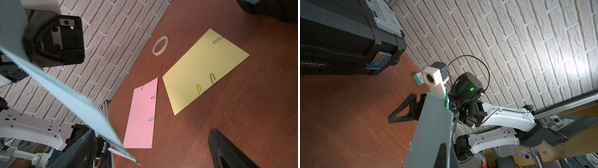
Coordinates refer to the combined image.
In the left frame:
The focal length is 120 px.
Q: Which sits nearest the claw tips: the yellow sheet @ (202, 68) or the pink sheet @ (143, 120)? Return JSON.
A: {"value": "yellow sheet"}
